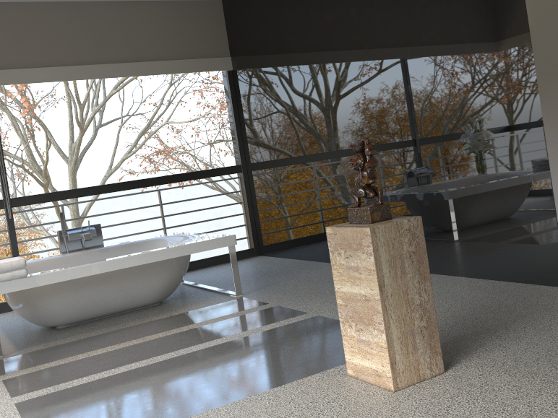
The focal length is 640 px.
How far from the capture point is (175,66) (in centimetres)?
697

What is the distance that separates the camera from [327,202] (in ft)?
20.0

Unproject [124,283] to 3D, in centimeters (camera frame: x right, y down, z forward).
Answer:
(-121, 58, 503)

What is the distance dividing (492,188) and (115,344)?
2.73m

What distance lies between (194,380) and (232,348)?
1.71 feet

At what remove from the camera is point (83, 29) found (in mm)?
6486

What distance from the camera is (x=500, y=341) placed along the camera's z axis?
3.19 meters

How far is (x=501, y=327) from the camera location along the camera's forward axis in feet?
11.2

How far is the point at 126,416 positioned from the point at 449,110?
302 cm

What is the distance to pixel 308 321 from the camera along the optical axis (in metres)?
4.11

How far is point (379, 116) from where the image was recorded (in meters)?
5.24

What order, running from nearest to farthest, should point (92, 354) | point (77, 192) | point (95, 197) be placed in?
point (92, 354), point (77, 192), point (95, 197)

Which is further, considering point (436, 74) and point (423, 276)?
point (436, 74)

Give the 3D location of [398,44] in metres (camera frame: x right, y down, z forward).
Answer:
(0.92, -1.27, 4.91)

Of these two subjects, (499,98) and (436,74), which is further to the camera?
(436,74)

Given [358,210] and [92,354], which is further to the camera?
[92,354]

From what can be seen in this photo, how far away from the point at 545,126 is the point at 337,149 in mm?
2184

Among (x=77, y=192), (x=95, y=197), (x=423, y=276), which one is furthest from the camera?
(x=95, y=197)

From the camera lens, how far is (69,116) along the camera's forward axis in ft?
62.7

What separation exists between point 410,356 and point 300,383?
539 mm

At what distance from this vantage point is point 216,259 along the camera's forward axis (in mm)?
7233

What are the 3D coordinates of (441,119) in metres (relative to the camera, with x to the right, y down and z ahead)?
(1.18, -0.65, 4.67)

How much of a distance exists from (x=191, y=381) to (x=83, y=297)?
195 centimetres
